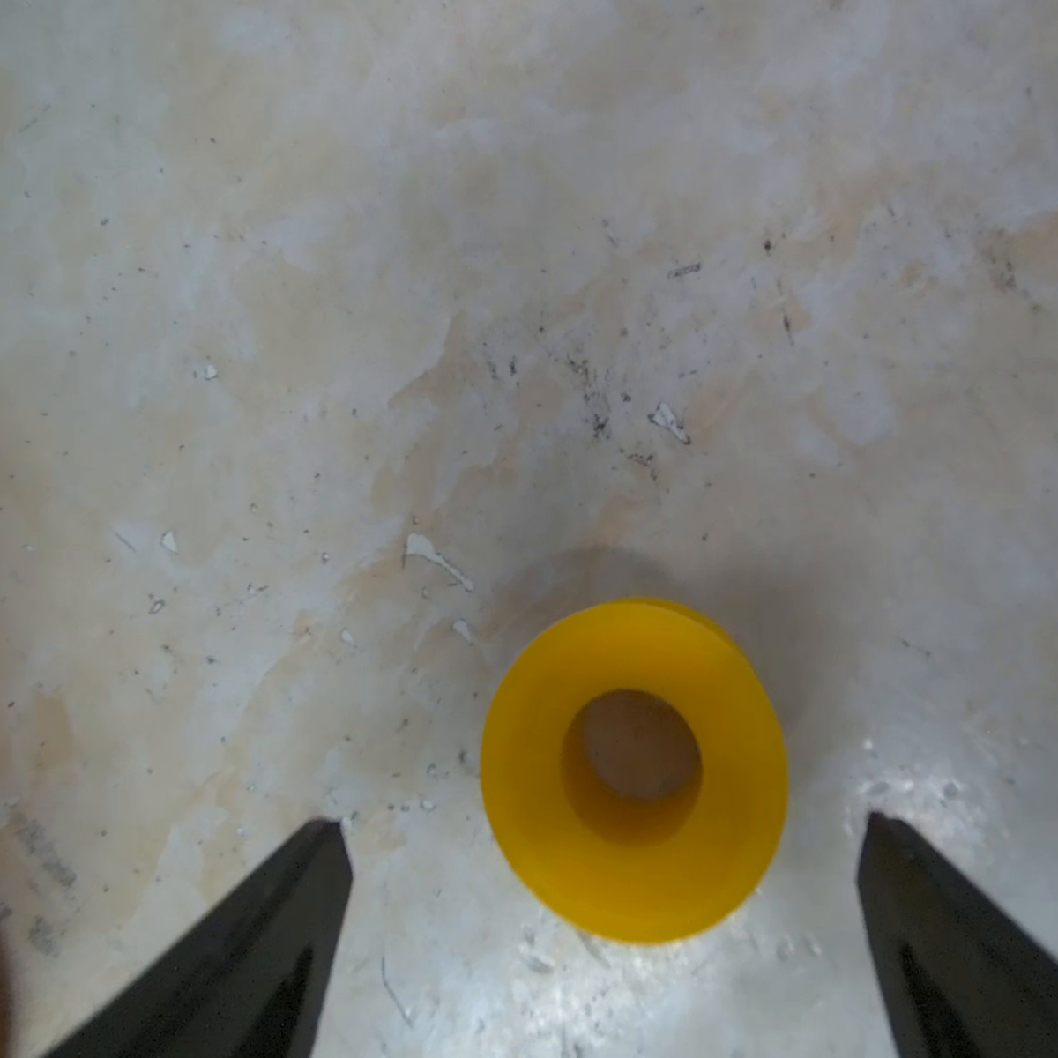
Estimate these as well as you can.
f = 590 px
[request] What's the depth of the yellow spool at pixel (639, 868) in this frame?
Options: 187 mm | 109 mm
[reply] 109 mm
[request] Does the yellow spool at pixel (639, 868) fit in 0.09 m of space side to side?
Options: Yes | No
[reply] Yes
